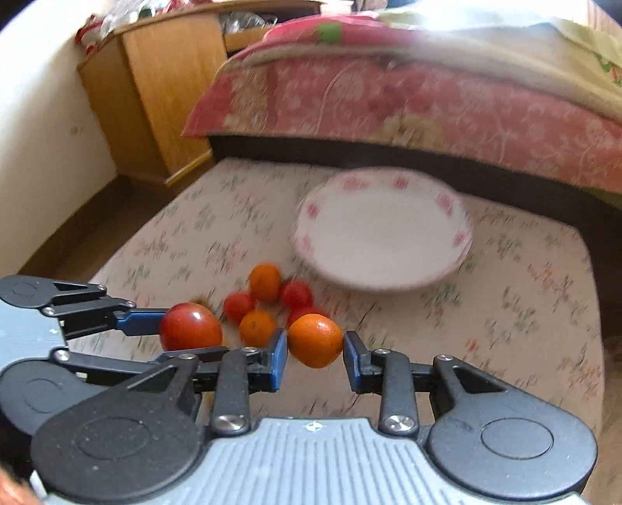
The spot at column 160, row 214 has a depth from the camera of 40.2 cm.
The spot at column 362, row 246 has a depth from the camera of 29.5 cm.
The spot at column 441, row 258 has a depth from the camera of 25.5 cm.
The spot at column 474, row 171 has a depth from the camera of 30.6 cm.
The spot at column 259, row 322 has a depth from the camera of 23.0 cm.
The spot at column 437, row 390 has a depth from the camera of 7.9 cm.
